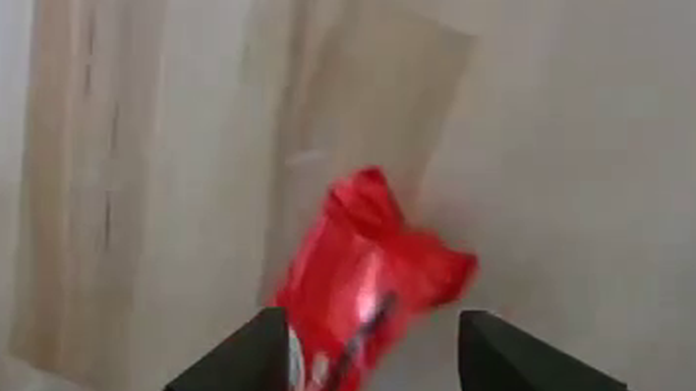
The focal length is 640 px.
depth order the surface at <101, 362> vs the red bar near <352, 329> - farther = surface at <101, 362>
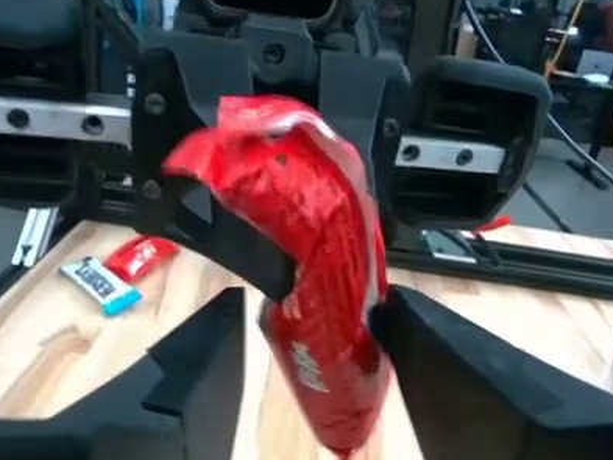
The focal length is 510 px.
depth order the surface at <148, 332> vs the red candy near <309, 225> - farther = surface at <148, 332>
